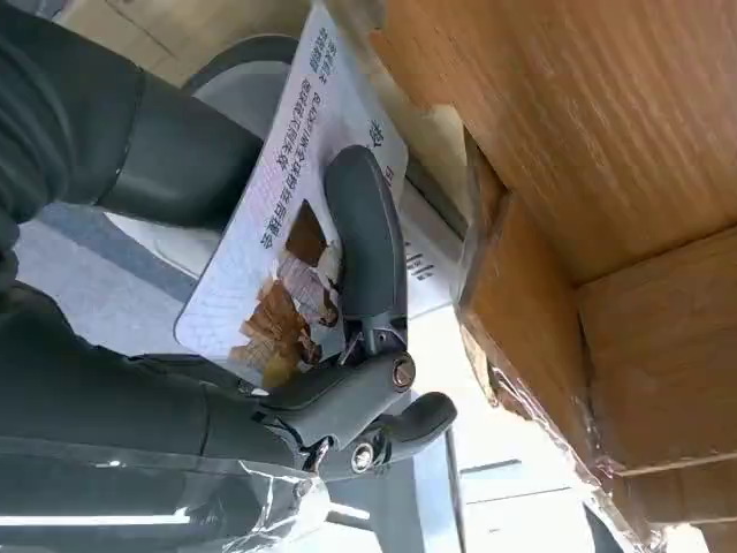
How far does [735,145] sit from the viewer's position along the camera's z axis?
0.11 metres

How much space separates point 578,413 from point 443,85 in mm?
83

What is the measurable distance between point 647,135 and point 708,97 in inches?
0.51

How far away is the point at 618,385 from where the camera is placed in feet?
0.39

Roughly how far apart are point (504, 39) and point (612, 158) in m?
0.04

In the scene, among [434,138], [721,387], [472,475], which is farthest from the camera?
[472,475]

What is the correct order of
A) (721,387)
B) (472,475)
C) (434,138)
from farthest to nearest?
1. (472,475)
2. (434,138)
3. (721,387)

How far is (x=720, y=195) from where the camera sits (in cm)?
11.8

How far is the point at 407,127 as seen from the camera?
153 mm

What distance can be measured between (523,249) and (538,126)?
0.096ft

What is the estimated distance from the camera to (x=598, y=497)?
0.12 m

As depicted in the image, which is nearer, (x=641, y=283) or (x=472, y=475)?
(x=641, y=283)

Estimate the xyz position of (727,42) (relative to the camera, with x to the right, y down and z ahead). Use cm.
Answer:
(7.1, -4.6, 9.8)

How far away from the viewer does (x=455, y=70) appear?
0.375ft

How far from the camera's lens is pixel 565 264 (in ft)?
0.46

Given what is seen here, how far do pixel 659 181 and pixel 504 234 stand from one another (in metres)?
0.04

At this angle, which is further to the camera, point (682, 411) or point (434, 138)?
point (434, 138)

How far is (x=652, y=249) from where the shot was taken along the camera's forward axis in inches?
5.13

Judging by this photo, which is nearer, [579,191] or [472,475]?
[579,191]

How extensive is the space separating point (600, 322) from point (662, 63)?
63 millimetres

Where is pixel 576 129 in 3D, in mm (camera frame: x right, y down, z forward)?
(48, -34, 116)

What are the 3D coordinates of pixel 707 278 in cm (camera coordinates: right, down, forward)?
(8.2, 0.0, 11.9)

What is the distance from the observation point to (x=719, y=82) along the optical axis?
0.338 ft
